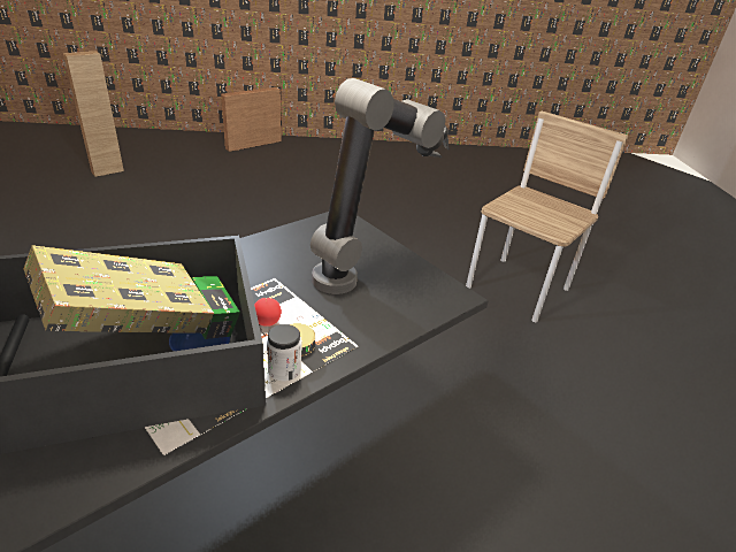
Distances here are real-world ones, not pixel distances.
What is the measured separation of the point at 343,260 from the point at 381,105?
39.2 cm

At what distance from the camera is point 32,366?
108.8 cm

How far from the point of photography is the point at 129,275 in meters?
1.056

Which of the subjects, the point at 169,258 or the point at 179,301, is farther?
the point at 169,258

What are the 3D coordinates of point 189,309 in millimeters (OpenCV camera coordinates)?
(-368, 70, 1063)

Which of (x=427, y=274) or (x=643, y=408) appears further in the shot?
(x=643, y=408)

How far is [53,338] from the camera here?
3.806ft

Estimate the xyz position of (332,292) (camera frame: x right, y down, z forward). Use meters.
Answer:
(-0.093, 0.044, 1.374)

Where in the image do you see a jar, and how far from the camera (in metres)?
(284, 352), 1.058 metres

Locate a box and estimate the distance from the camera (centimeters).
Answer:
(217,306), 112.6 centimeters

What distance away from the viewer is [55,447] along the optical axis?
93.7 cm

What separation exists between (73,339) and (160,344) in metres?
0.193

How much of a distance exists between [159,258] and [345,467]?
0.979 metres

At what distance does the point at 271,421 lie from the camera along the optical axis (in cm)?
104.2

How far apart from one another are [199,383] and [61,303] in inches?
10.73

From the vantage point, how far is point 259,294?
1.353 m

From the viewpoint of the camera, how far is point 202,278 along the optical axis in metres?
1.185

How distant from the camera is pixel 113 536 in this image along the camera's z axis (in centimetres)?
151.8

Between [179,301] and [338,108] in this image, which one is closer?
[179,301]
